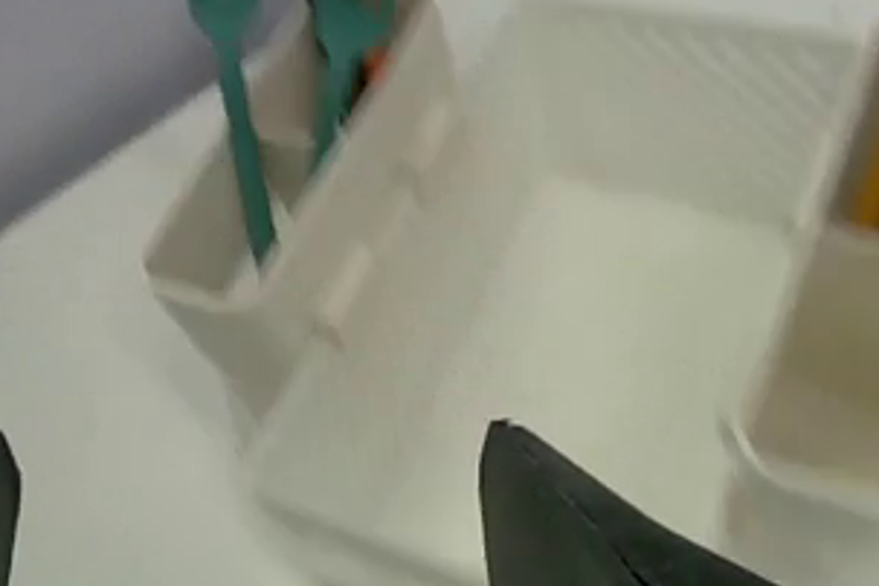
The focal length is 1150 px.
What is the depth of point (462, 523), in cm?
38.8
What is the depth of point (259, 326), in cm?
30.3
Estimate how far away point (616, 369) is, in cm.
40.4
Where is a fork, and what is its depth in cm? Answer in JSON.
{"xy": [355, 24], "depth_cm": 34.5}
